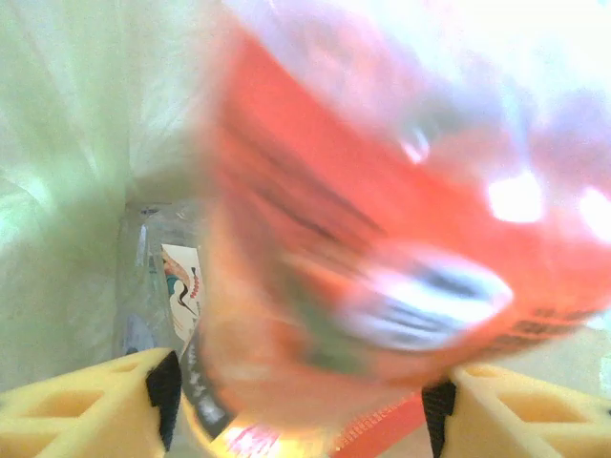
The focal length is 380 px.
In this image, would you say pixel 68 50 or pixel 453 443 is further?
pixel 68 50

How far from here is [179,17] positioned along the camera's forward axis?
141 mm

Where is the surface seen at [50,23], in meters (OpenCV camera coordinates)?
(-0.077, -0.065, 0.116)

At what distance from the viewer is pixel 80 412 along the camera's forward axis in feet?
0.238

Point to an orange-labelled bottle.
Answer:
[382, 239]

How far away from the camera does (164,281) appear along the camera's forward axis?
0.790 ft

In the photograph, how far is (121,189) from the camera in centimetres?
24.3

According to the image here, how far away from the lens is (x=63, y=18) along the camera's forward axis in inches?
4.61

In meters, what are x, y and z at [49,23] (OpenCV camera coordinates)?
(-0.078, -0.065, 0.115)

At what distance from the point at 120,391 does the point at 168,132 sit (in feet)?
0.571

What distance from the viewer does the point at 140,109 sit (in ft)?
0.603

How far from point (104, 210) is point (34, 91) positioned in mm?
119

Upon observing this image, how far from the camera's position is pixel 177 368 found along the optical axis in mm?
92

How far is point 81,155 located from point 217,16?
9.4cm

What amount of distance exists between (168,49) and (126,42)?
1.8 cm

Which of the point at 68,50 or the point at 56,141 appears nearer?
the point at 68,50

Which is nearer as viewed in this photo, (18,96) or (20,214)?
(18,96)

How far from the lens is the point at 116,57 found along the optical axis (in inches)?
5.75
